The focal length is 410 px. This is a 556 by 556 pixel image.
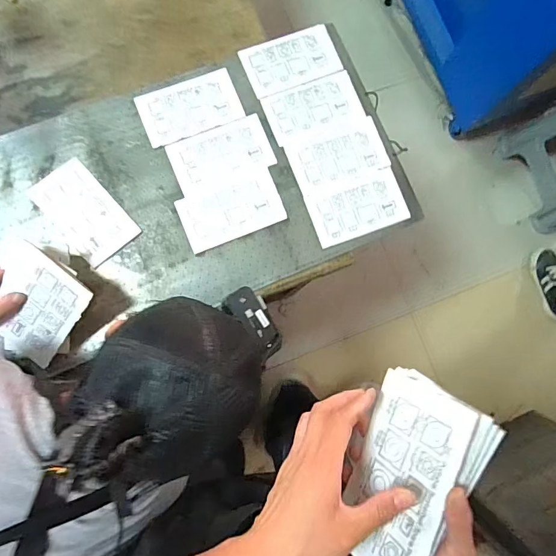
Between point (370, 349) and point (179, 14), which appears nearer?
point (179, 14)

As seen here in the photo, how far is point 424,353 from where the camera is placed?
1.450 meters

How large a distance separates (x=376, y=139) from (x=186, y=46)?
37.5cm

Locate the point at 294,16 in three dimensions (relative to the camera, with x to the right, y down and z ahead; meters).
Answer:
(0.065, -1.031, 1.612)

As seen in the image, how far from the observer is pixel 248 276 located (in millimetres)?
669

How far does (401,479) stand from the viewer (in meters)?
0.349

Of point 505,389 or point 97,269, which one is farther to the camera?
point 505,389

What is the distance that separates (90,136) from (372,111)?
488 millimetres

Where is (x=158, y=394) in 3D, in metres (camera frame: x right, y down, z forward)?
(-0.108, 0.105, 0.368)

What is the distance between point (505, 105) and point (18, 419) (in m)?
1.577

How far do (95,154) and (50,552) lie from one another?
0.555 meters

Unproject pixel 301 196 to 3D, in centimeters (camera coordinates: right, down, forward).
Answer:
(3.9, -13.7, 68.9)

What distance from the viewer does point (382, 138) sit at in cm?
71.7

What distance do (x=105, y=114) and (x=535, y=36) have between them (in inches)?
48.70

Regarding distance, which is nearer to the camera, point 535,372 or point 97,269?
point 97,269

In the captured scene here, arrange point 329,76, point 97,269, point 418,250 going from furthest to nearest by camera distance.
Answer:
point 418,250
point 329,76
point 97,269

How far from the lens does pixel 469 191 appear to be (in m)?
1.512

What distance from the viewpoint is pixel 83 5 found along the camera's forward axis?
707 mm

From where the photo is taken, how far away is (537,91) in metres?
1.293

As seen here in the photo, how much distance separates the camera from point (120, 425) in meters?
0.359

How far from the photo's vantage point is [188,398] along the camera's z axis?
1.229 ft

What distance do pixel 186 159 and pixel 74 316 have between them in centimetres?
30.5

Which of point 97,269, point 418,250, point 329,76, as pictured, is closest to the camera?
point 97,269
